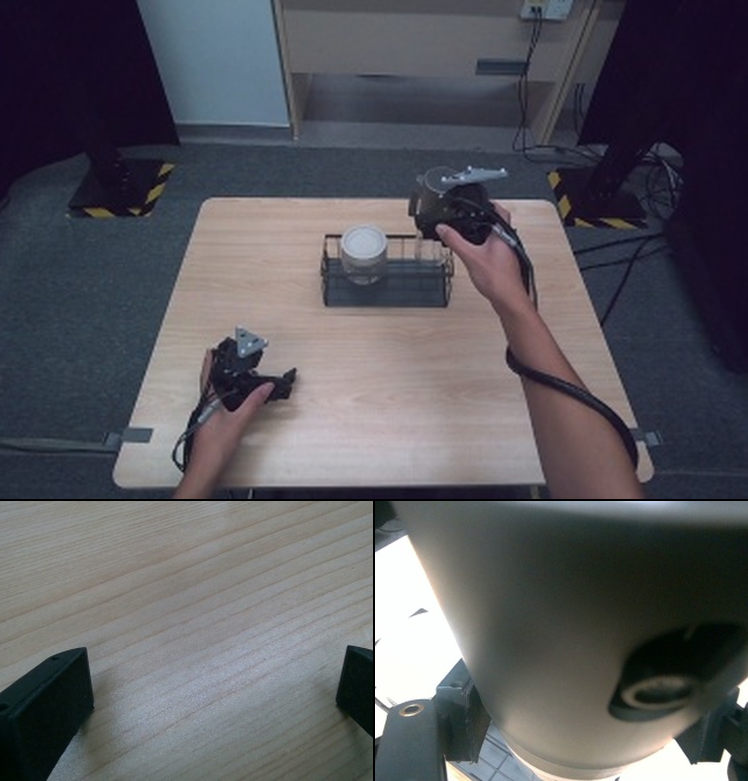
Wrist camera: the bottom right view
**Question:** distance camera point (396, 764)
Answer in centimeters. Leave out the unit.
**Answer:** 5.0

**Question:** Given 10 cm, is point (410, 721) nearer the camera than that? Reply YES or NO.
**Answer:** YES.

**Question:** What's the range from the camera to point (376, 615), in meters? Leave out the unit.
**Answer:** 0.363

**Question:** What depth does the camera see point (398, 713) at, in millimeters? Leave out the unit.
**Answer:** 63

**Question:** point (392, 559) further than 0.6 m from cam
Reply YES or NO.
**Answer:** NO.

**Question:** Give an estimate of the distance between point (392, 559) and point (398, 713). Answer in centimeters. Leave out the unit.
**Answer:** 49.3

